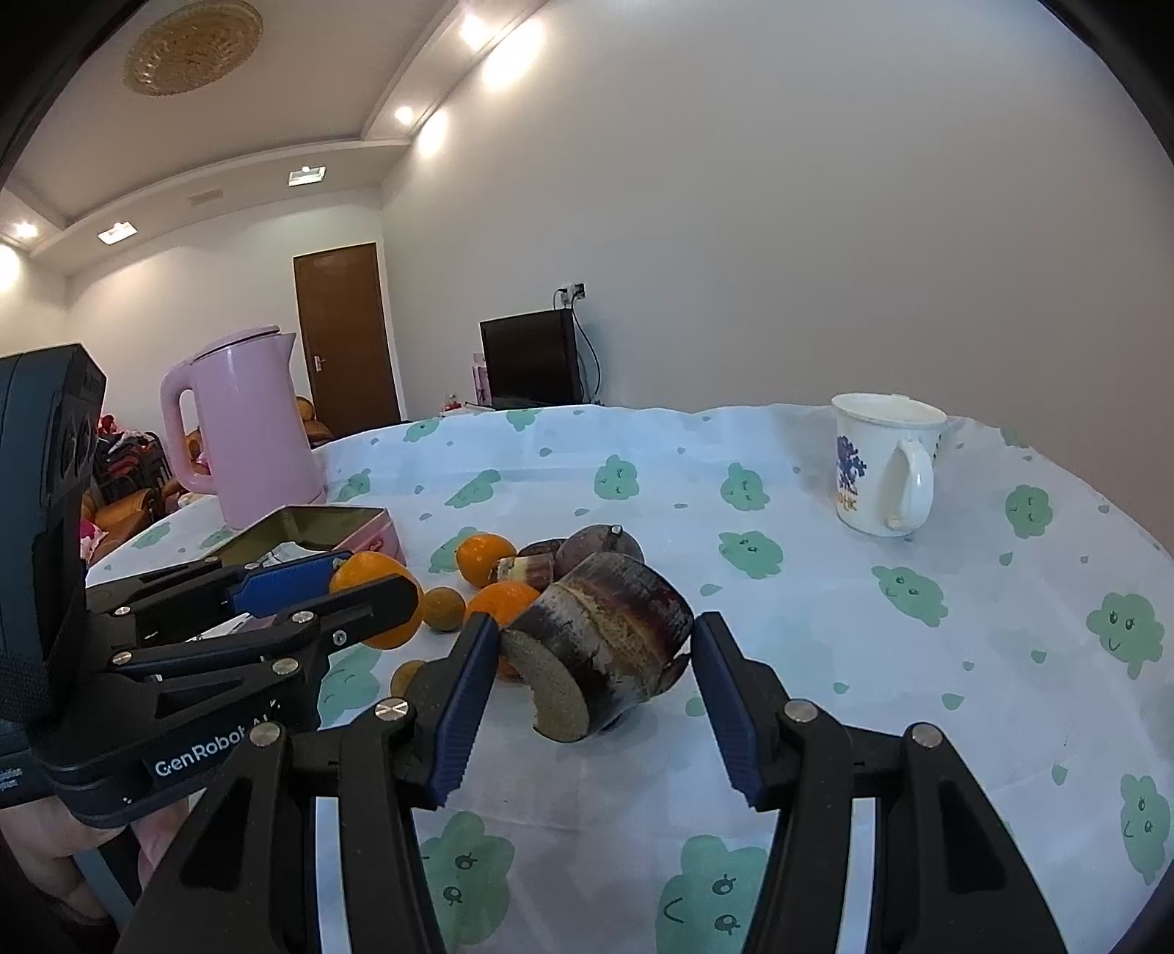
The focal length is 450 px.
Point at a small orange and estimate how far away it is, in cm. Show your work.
Location: (478, 555)
Endpoints: (462, 575), (500, 536)
Size in pixels = √((500 − 462)² + (575 − 536)²) = 54 px
Actual size ≈ 3.7 cm
Distance from the camera = focal length × actual size / size in pixels = 450 × 3.7 / 54 = 30.8 cm
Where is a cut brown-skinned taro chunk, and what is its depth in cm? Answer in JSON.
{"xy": [596, 643], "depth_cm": 10.1}
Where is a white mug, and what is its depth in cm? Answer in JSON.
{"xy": [886, 435], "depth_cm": 26.6}
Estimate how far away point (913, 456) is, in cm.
24.8
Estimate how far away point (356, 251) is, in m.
3.49
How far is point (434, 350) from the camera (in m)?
3.21
